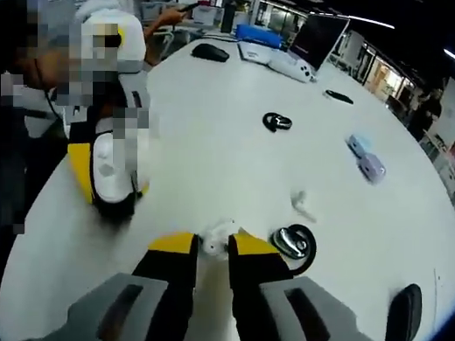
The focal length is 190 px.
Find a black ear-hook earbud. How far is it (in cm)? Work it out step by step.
Position in the image: (274, 121)
Edge pixels: (262, 117), (288, 128)
Size in the image = sqrt((288 - 262)^2 + (128 - 117)^2) = 28 px
True size: about 4.0 cm
Distance = focal length * true size / size in the image = 190 * 4.0 / 28 = 27.1 cm
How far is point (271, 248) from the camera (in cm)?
8.4
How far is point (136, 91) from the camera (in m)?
0.167
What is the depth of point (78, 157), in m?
0.113
